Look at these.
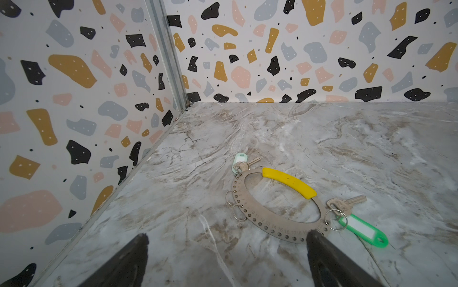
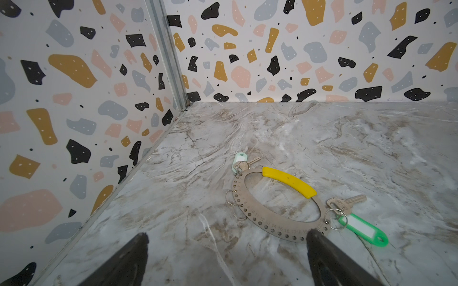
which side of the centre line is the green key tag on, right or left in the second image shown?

right

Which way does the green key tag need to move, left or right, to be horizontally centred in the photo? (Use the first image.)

left

